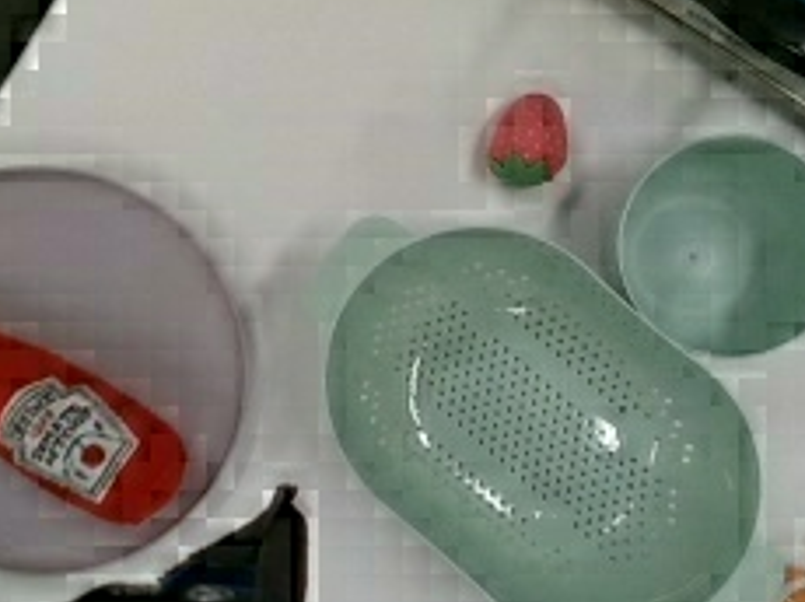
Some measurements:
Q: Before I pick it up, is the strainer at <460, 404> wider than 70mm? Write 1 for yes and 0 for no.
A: 1
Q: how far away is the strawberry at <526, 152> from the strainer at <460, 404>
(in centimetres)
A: 12.6cm
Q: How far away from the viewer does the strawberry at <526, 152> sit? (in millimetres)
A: I'd estimate 501mm.
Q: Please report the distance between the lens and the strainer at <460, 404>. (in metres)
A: Close to 0.463m.
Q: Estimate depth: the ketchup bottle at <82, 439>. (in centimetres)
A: That's 48.2cm.
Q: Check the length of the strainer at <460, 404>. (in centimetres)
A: Roughly 23.0cm at its longest.
